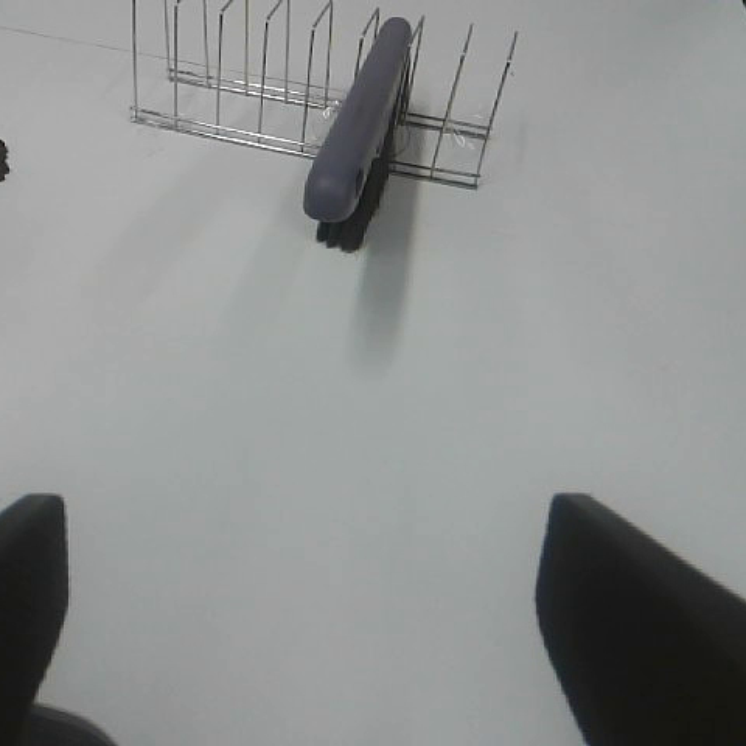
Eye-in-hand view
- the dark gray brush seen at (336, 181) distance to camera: 394 mm.
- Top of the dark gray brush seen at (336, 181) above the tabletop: 134 mm.
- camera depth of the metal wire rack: 697 mm.
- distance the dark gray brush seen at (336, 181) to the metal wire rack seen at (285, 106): 332 mm.
